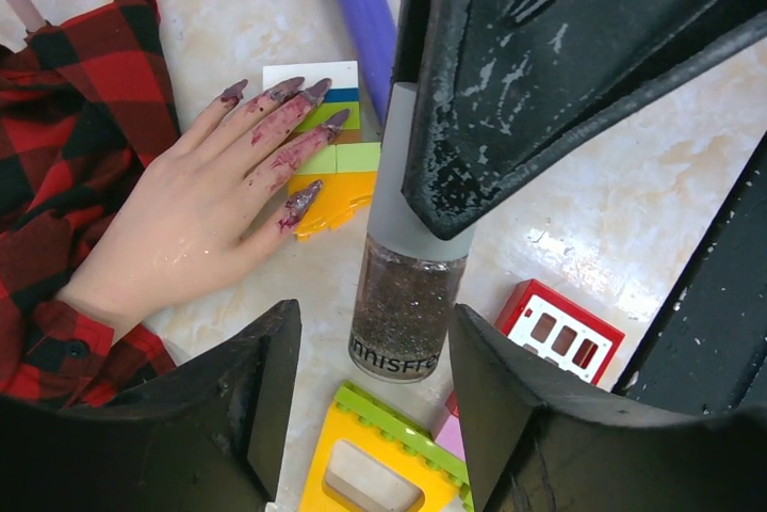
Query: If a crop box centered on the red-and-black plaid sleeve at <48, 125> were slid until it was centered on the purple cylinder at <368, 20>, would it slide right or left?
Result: right
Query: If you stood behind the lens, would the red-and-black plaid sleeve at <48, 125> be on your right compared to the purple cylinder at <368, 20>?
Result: no
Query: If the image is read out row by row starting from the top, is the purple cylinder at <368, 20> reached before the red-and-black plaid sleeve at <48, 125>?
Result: yes
